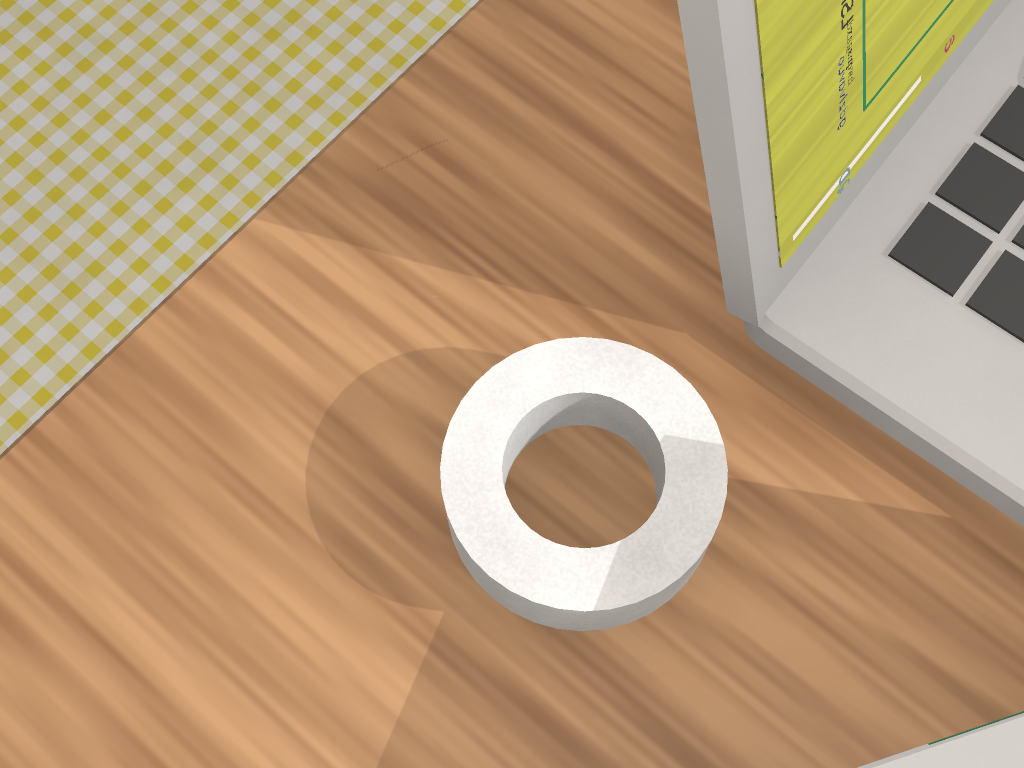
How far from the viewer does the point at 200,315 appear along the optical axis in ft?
0.95

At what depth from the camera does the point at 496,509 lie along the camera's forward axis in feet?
0.83

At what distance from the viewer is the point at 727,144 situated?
0.755ft

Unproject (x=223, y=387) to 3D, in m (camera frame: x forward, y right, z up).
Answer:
(0.285, -0.063, -0.001)

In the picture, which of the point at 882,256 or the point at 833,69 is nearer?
the point at 833,69

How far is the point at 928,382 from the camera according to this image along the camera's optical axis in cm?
27.0

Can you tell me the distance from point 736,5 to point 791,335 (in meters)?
0.09

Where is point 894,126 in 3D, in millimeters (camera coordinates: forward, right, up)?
(284, 83, 56)

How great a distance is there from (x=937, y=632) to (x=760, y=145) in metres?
0.10

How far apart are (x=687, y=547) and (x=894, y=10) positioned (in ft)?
0.36

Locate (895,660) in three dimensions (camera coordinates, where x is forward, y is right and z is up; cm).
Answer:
(26.1, 7.6, -5.5)

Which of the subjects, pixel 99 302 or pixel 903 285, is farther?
pixel 99 302

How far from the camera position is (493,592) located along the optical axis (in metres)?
0.26

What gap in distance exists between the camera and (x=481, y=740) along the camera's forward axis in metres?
0.26

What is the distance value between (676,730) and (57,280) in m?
0.84

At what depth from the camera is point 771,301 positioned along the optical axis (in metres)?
0.28

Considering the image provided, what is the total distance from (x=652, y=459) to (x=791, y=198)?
60mm

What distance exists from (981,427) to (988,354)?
0.65 inches

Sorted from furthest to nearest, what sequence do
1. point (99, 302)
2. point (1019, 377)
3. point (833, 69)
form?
point (99, 302) → point (1019, 377) → point (833, 69)

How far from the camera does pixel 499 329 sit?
0.29m

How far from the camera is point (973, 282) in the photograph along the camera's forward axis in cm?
27.8

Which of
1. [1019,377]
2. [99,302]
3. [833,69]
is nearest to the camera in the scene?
[833,69]
